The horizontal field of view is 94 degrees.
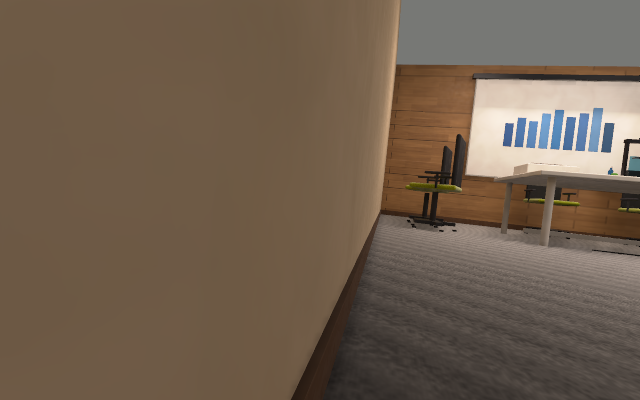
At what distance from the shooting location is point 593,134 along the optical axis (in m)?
4.790

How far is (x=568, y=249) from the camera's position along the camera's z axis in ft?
9.431

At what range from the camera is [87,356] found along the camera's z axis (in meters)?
0.082

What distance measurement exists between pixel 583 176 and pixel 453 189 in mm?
1118

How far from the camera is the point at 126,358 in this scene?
9.5 centimetres

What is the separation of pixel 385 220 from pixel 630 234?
4.098 meters

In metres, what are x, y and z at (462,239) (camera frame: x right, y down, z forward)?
(1.338, 0.371, 2.791)

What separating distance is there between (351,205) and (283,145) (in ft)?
1.588

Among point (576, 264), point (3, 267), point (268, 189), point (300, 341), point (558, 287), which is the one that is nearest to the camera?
point (3, 267)

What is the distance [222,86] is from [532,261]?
234.6cm

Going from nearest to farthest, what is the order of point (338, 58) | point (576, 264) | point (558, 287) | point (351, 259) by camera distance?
point (338, 58), point (351, 259), point (558, 287), point (576, 264)

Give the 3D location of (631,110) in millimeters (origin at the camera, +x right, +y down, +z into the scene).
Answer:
(4909, -1411, 4685)

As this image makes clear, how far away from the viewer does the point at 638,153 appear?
15.318ft

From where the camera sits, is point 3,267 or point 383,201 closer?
point 3,267

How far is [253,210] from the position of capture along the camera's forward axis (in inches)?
6.89

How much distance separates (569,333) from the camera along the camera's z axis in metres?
0.803

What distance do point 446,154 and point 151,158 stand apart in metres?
4.313

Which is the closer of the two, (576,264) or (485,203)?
(576,264)

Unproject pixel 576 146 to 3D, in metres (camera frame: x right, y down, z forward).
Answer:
(4.178, -0.871, 4.842)

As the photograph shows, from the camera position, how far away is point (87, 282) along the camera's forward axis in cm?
7.9

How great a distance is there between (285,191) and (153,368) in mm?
141

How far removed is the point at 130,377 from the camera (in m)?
0.097

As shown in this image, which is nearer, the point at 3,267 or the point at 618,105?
the point at 3,267
